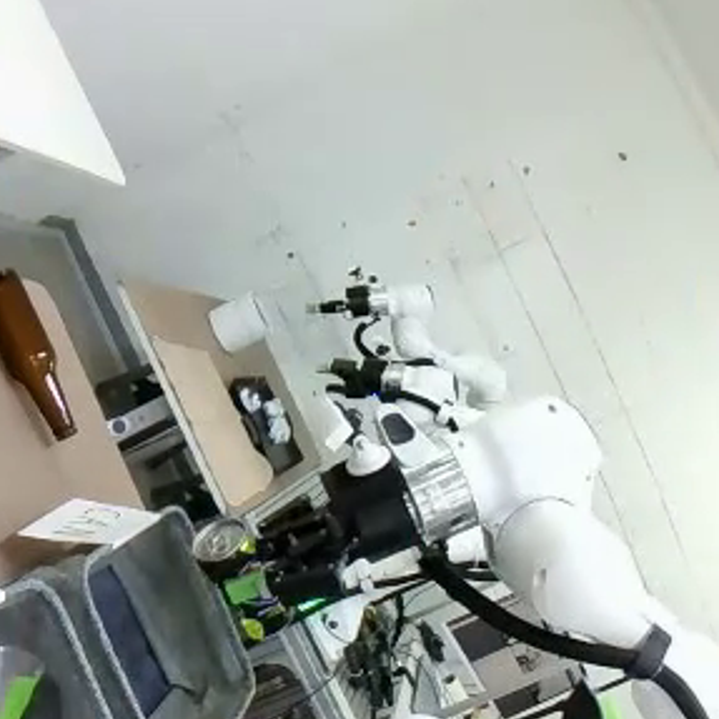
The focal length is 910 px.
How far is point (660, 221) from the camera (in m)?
2.94
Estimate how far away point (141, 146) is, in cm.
334.3
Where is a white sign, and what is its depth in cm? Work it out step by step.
Position in the image: (81, 522)
Edges: (39, 518), (147, 526)
Apparent span = sqrt((147 - 39)**2 + (526 - 518)**2) = 108 px
Actual span ~ 10.1 cm
Distance = focal length * actual span / apparent span = 910 * 10.1 / 108 = 85.1 cm
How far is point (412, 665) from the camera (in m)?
2.46
